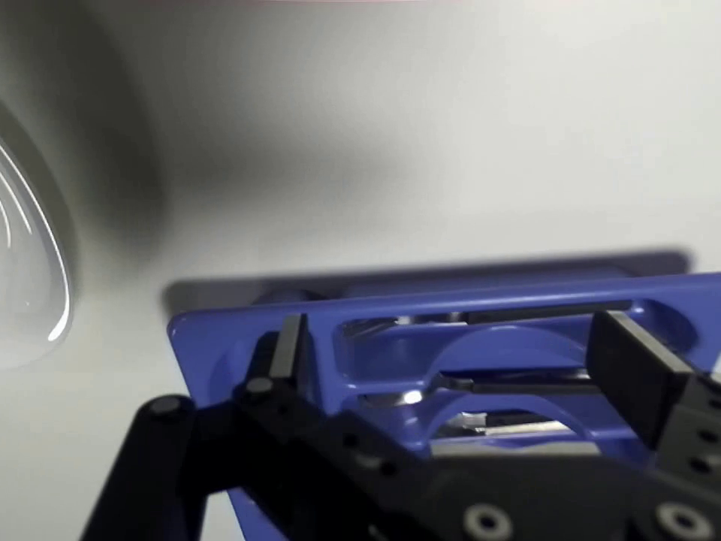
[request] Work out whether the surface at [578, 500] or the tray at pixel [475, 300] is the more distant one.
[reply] tray at pixel [475, 300]
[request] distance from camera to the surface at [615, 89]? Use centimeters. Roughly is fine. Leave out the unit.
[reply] 27
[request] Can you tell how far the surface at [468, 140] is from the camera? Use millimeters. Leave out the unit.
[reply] 286
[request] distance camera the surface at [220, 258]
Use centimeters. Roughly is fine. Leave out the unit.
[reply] 32
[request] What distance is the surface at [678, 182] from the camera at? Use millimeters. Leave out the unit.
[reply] 308
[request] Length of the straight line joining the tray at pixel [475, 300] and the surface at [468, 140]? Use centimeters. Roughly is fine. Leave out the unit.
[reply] 9
